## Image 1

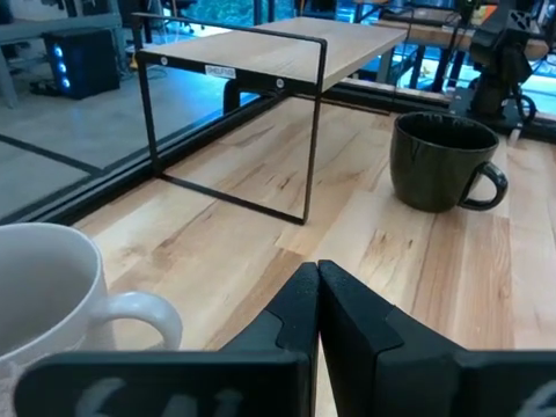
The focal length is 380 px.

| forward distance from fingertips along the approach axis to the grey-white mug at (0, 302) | 98 mm |
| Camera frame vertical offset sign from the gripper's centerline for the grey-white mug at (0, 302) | down |
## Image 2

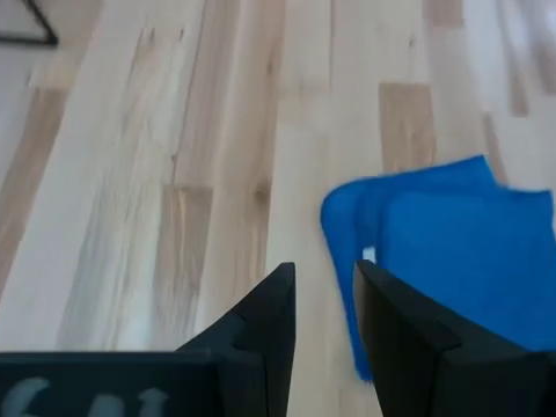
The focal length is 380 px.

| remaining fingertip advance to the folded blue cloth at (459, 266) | 138 mm |
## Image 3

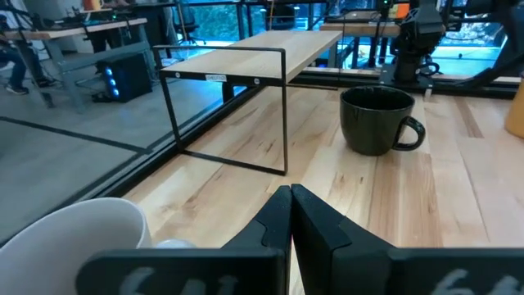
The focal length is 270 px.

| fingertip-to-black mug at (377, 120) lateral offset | 151 mm to the right |
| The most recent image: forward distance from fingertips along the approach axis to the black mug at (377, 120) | 278 mm |
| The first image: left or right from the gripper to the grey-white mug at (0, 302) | left |
